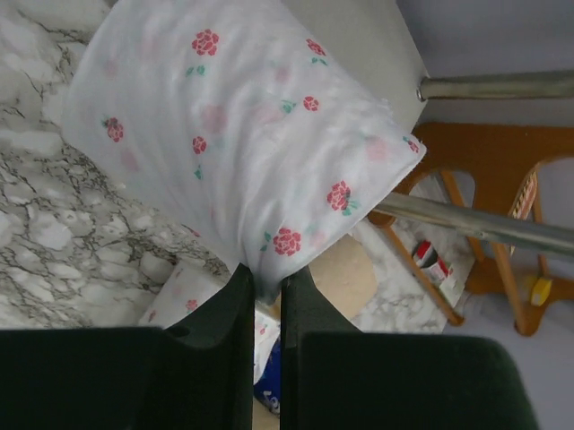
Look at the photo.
(1) Compare the depth of point (78, 38) and point (479, 285). Which is farther?
Solution: Point (479, 285)
(2) Estimate the distance from the camera to point (190, 51).
Solution: ~0.125 m
(3) Estimate how far from the lens point (559, 75) is.
Solution: ~0.326 m
(4) Find which of point (503, 179) and point (261, 253) lies farther from the camera.
Solution: Point (503, 179)
(5) How far would I have to move to get from point (479, 285) to point (78, 38) in a straight line?
Solution: ~0.885 m
(6) If I'm looking through this camera, how far away is point (220, 270)?
Solution: ~0.381 m
(7) Next, the distance between point (190, 51) and point (220, 270).
Solution: ~0.284 m
